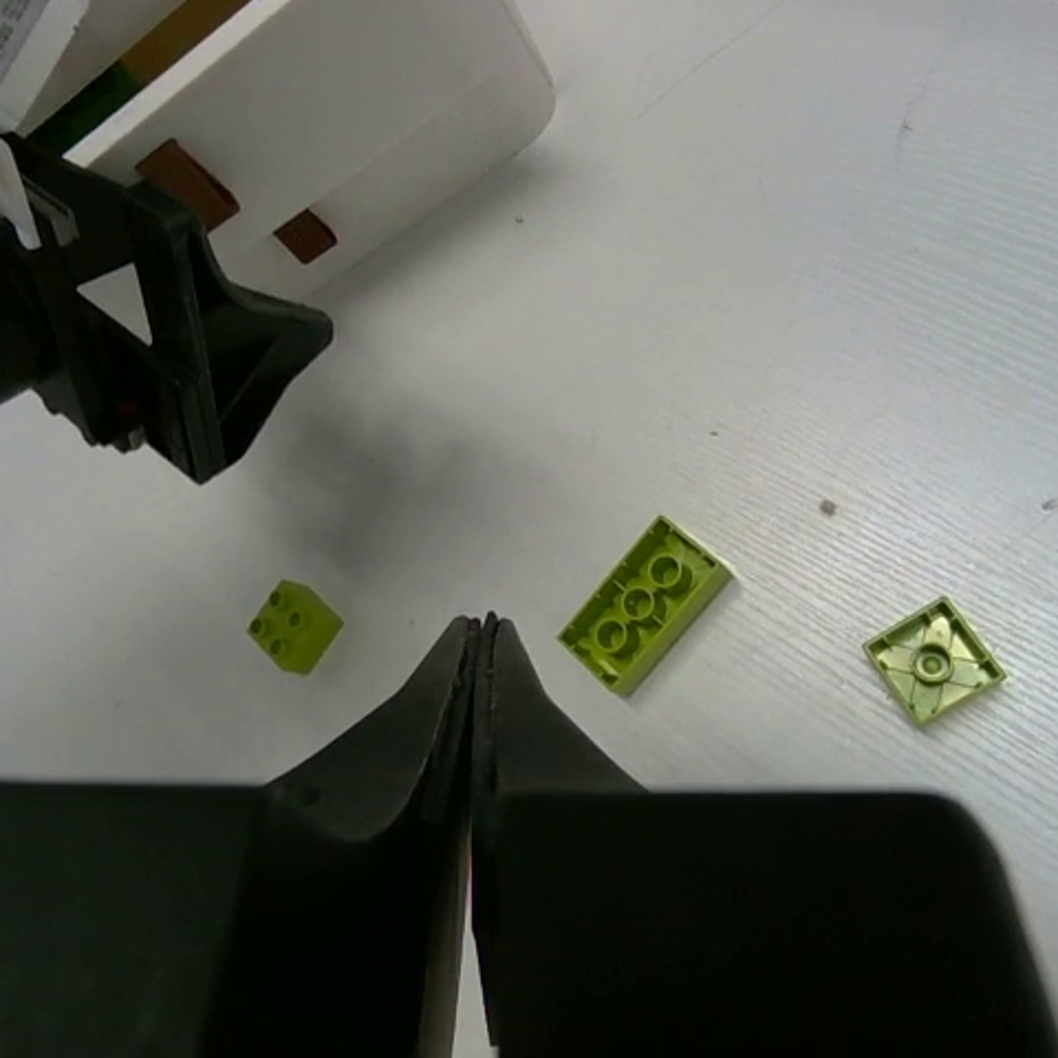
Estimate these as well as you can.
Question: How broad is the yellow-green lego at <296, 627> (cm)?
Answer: 4 cm

